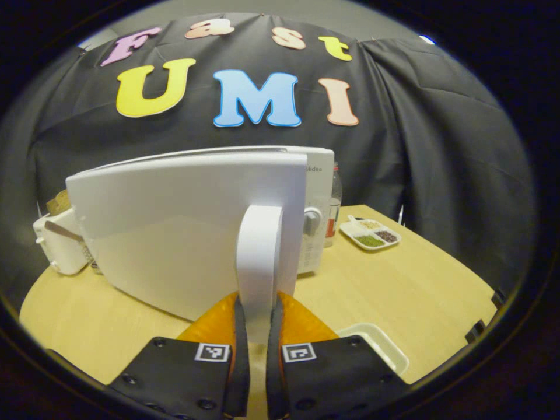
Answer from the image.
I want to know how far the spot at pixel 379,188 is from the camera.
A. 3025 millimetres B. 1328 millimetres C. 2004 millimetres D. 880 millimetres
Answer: D.
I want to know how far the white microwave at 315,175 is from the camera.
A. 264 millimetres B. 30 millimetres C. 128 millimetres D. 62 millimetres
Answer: A.
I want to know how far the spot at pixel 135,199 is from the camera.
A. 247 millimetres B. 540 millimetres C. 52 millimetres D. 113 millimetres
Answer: D.
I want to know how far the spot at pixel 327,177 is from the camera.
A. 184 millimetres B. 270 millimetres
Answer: B.
